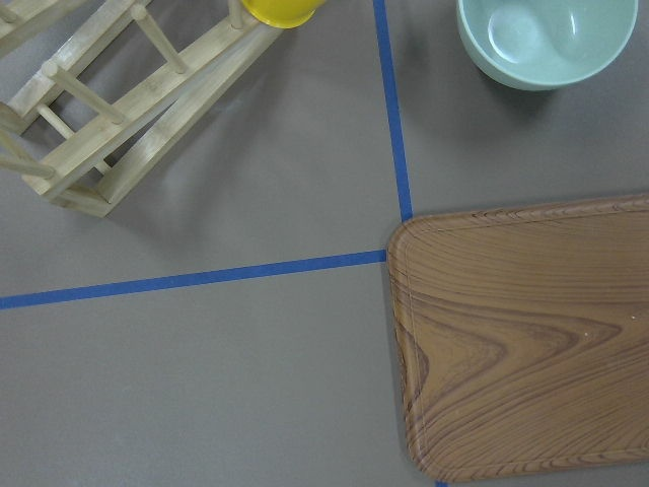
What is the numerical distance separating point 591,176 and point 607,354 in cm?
14.9

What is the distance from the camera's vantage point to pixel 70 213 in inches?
15.80

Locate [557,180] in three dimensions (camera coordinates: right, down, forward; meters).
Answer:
(0.197, -0.056, 0.400)

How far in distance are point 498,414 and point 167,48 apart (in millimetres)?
363

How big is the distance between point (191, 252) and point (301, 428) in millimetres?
174

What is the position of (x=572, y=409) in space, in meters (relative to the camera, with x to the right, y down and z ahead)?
(0.200, 0.132, 0.381)

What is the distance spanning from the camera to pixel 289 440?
15.40 inches

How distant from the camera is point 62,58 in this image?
0.391 meters

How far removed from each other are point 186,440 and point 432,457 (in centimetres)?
20.2

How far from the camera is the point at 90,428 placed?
0.392 metres

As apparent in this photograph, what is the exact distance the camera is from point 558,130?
0.402 m

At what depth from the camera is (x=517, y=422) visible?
1.247 feet

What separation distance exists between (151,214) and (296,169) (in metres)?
0.129

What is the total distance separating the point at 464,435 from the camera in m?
0.380

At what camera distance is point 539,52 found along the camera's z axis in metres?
0.400

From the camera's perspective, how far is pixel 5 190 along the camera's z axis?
1.321ft

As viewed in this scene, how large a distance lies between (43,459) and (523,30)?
1.778ft

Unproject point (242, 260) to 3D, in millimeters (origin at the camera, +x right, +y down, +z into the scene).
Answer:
(-69, 12, 399)
